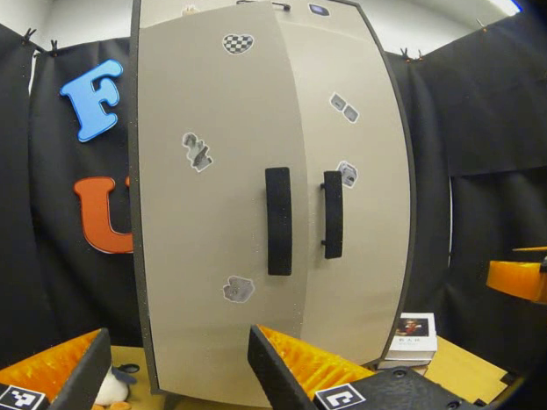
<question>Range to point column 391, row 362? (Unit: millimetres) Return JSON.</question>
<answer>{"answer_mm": 522}</answer>
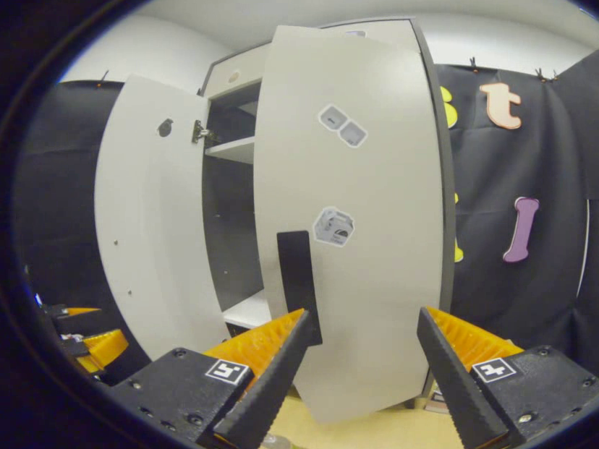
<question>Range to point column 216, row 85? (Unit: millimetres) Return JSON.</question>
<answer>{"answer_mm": 407}</answer>
